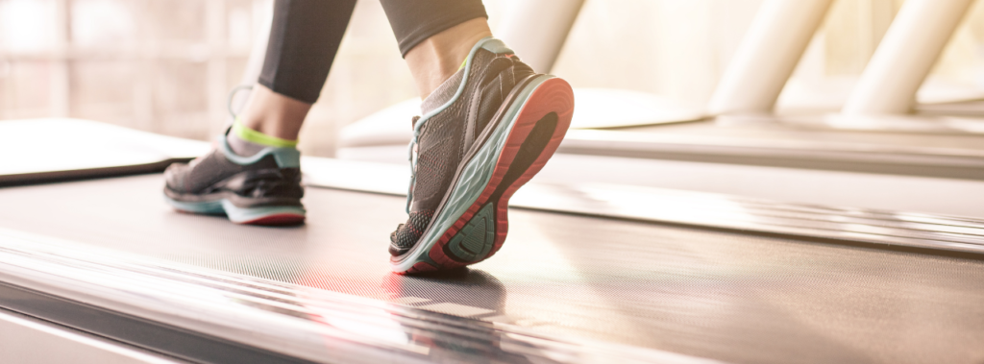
- What's the distance from my viewpoint to the black running shoe at column 477, row 157?
[A] 1531mm
[B] 3317mm
[C] 706mm
- C
- whether the spot at column 285, row 180 is farther from the viewer than the shoe sole at column 493, row 181
[A] Yes
[B] No
- A
- Please tell me the depth of the mint green midsole at column 470, row 181 as seen from the camera.
[A] 705mm
[B] 333mm
- A
- Find the distance between the mesh shoe upper at column 455, row 135 and the camera.
[A] 86mm
[B] 176mm
[C] 735mm
[D] 360mm
- C
- dist the mint green midsole at column 470, row 181 to the black running shoe at column 477, row 157?
[A] 23mm
[B] 12mm
- A
